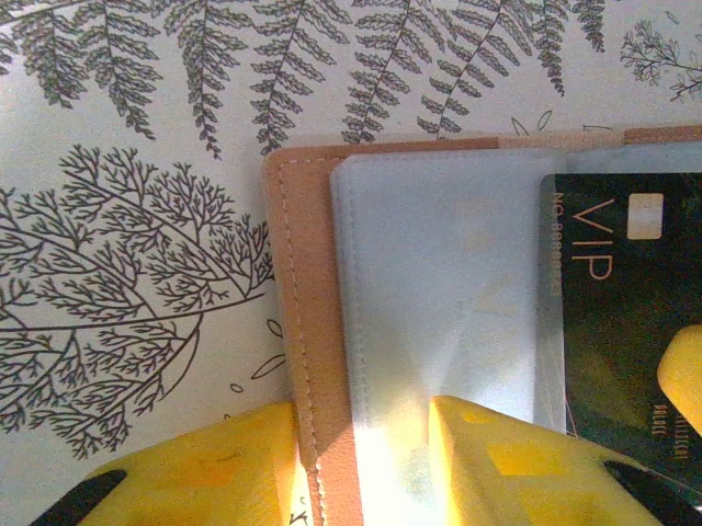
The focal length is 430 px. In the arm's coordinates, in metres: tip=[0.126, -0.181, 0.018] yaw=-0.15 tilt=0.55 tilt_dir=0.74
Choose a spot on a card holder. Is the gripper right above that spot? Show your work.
Card holder: at (312, 329)
Where the gripper would land: (361, 418)
Error right in the image: about -0.010 m
Error up in the image: about 0.020 m
Image right, in the arm's axes = (cos(yaw), sin(yaw)) = (cos(-0.15), sin(-0.15)) = (0.989, -0.149)
Image up, in the arm's axes = (-sin(yaw), cos(yaw)) = (0.149, 0.989)
Move = error right * image right + error up * image up = -0.010 * (0.989, -0.149) + 0.020 * (0.149, 0.989) = (-0.007, 0.021) m
Target = tip + move = (0.126, -0.181) + (-0.007, 0.021) = (0.119, -0.160) m
Length of the move = sqrt((-0.007)^2 + 0.021^2) = 0.022 m
Lined up (within 0.02 m)? 0.022 >= 0.02, so no
